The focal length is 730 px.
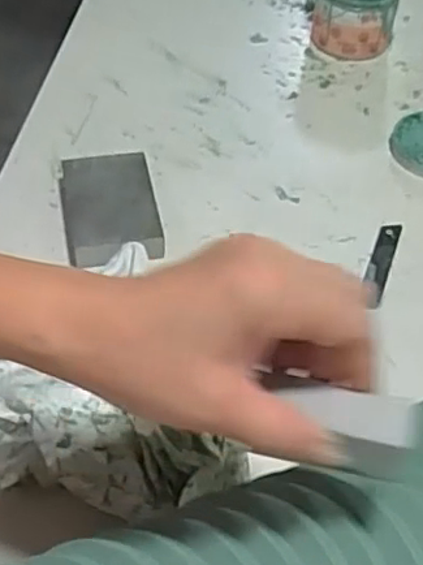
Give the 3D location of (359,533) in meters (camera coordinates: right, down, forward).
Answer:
(0.067, 0.114, 0.318)

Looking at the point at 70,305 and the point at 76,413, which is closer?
the point at 70,305

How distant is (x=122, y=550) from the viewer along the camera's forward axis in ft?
1.069

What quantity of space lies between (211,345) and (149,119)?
461 mm

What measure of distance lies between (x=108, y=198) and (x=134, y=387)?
0.364m

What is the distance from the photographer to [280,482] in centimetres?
36.0

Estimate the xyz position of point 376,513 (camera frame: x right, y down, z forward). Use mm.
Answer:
(76, 107, 325)

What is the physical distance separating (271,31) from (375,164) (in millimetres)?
230

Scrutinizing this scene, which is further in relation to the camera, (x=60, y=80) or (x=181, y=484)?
(x=60, y=80)

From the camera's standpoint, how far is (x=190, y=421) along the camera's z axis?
26.3 cm

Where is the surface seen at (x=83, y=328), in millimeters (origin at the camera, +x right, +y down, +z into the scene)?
(-49, 18, 277)

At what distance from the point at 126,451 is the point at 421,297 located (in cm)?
26.9

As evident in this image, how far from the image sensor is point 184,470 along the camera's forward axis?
41.5cm

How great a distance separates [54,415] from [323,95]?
45.6cm

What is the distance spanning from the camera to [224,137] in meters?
0.675

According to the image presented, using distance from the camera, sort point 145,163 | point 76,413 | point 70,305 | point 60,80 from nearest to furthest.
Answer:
point 70,305 → point 76,413 → point 145,163 → point 60,80

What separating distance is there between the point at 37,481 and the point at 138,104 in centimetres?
39.3

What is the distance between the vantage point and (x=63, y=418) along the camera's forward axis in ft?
1.353

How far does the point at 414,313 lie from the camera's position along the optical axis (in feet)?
1.806

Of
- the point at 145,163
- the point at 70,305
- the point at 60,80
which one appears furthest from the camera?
the point at 60,80

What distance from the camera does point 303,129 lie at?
69.4cm

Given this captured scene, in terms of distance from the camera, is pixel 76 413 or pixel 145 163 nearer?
pixel 76 413

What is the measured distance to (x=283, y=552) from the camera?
317mm
